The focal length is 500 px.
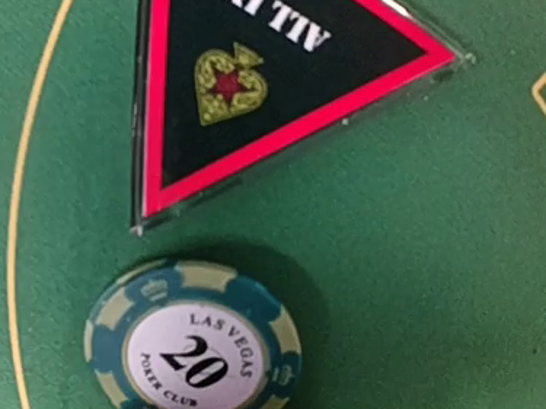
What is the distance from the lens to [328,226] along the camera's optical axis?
9.5 cm

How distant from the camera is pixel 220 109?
0.080 meters

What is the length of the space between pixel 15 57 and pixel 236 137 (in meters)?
0.048

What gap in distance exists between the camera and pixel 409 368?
101 millimetres

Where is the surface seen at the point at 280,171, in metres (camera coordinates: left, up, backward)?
(-0.001, 0.006, -0.092)

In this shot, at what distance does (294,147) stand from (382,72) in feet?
0.065

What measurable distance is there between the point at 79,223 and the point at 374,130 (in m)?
0.060

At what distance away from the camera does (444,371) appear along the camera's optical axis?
4.04 inches

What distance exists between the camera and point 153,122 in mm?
79

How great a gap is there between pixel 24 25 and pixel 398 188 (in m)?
0.080

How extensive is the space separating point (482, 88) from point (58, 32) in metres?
0.085

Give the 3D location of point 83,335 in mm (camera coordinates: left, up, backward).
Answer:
(38, -27, -94)

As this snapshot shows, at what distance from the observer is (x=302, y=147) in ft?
0.270

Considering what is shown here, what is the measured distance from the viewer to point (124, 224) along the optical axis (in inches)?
3.59

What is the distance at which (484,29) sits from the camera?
9.1 centimetres

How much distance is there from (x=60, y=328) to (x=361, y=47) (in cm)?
8.0

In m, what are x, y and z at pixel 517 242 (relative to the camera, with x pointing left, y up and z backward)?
(-0.054, -0.008, -0.099)

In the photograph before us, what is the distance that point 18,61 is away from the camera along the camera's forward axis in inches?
3.32
